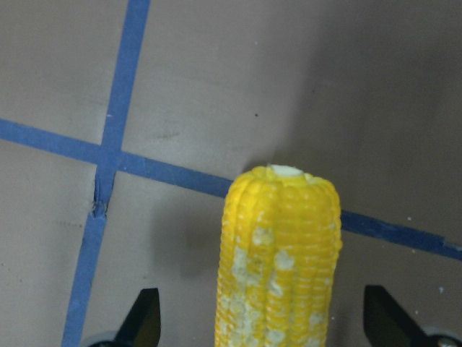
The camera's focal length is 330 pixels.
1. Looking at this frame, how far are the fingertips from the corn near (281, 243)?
4.5 centimetres.
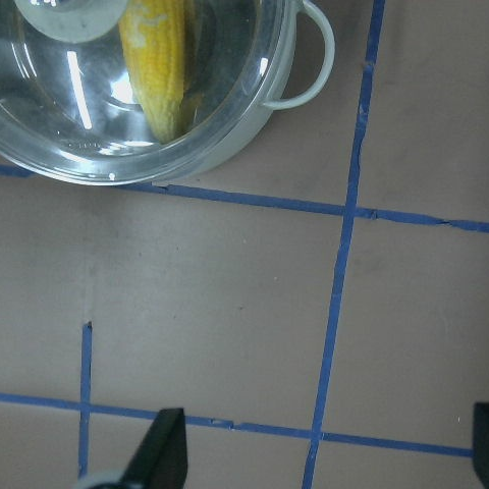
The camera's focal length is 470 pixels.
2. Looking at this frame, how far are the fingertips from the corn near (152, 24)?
29.3 centimetres.
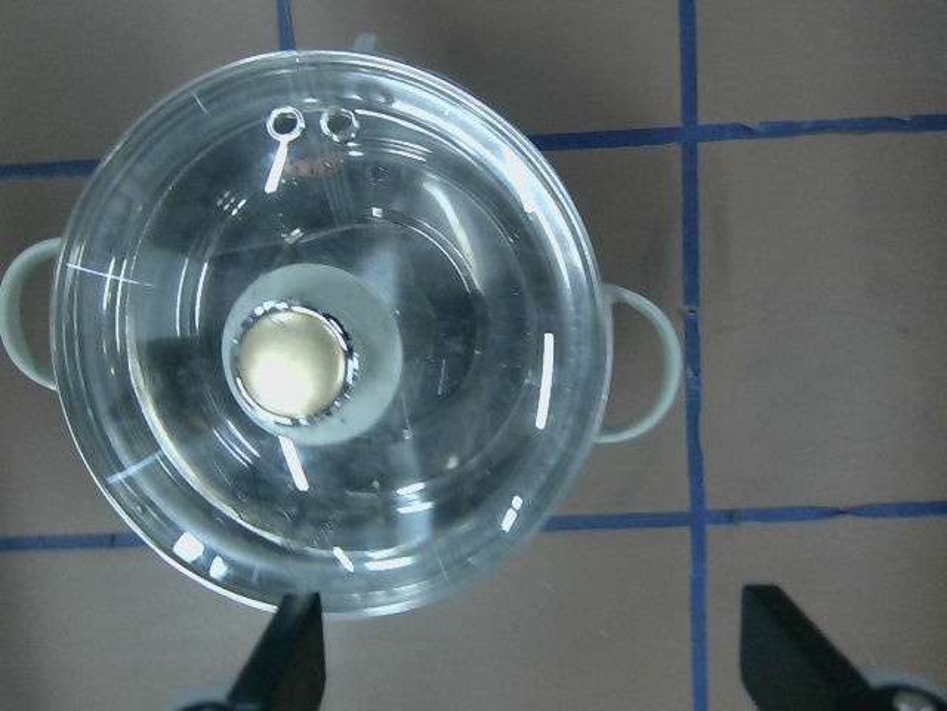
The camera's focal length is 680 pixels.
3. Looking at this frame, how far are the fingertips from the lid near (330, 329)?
12.1 centimetres.
